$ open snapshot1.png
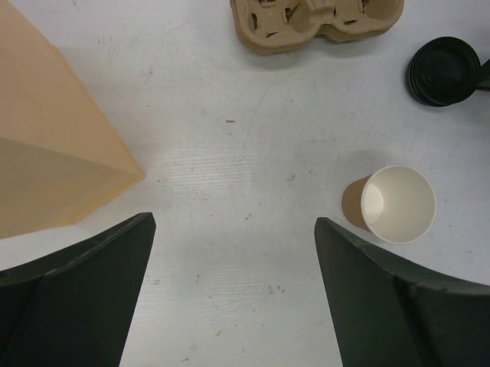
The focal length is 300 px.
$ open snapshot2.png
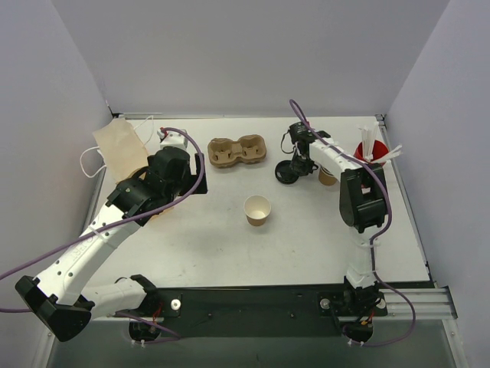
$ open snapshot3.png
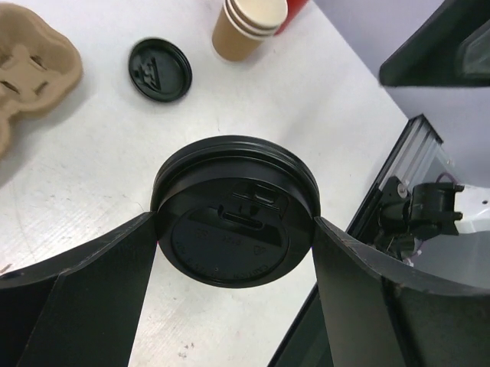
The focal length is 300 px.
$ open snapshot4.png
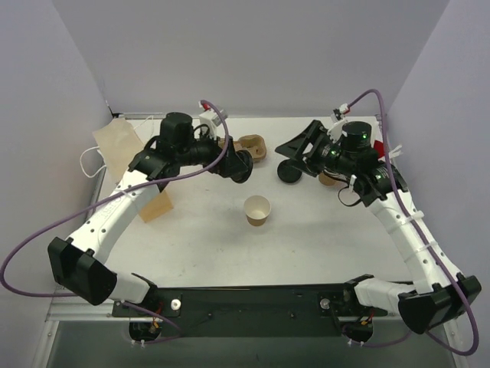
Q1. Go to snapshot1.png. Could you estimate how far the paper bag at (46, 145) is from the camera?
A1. roughly 17.3 centimetres

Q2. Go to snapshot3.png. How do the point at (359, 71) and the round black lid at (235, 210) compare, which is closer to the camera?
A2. the round black lid at (235, 210)

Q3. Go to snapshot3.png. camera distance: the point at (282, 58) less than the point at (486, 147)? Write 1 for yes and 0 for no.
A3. 1

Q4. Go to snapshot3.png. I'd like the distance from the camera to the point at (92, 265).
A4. roughly 8.6 centimetres

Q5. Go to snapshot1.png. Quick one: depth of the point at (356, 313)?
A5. roughly 9.4 centimetres

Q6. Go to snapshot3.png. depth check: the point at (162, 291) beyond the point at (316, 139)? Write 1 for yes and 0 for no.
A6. 0

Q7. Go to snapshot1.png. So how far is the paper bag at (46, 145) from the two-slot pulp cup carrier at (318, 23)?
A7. roughly 33.0 centimetres

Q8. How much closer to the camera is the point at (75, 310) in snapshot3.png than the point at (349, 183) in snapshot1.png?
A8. 34.1 centimetres

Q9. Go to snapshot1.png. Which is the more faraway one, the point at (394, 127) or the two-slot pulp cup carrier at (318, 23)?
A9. the point at (394, 127)

